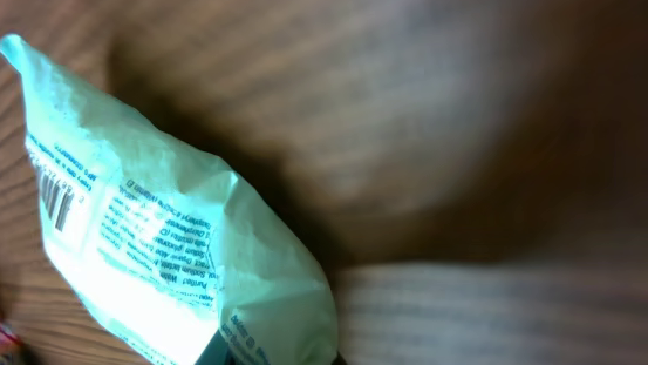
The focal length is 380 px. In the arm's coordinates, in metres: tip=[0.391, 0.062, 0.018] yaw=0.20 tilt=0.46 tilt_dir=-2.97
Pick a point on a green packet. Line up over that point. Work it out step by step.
Green packet: pixel (186, 265)
Spot straight below the gripper: (308, 282)
Error right in the image ≈ -0.021 m
Error up in the image ≈ 0.018 m
Image right, in the arm's axes = (cos(yaw), sin(yaw)) = (cos(0.20), sin(0.20)) = (0.980, 0.199)
Image up, in the arm's axes = (-sin(yaw), cos(yaw)) = (-0.199, 0.980)
Move = error right × image right + error up × image up = -0.021 × (0.980, 0.199) + 0.018 × (-0.199, 0.980) = (-0.024, 0.013) m
Target = tip + move = (0.391, 0.062) + (-0.024, 0.013) = (0.367, 0.075) m
Distance to move = √((-0.024)² + 0.013²) = 0.027 m
Lined up before moving (within 0.02 m)? 0.027 ≥ 0.02, so no
